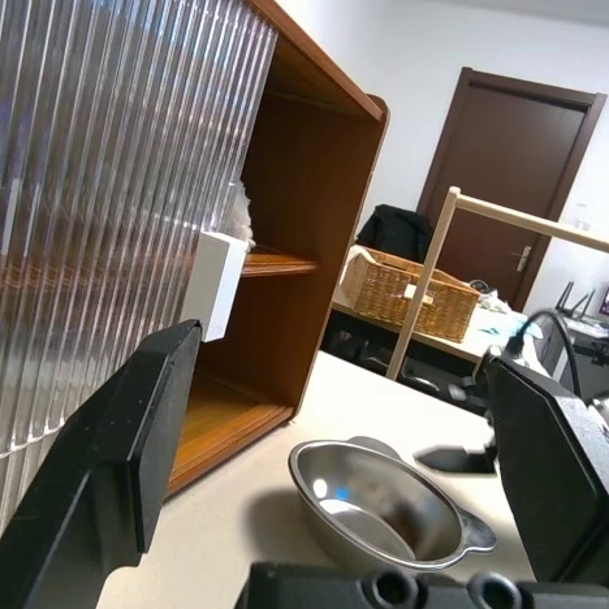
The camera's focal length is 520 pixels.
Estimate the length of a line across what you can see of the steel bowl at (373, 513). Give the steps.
Physical span ≈ 13.3 cm
Edges: (292, 449), (443, 568)
Span in the image = sqrt((443 - 292)^2 + (568 - 449)^2) = 192 px
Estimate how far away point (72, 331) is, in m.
0.210
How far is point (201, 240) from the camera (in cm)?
26.8
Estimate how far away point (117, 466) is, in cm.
7.0
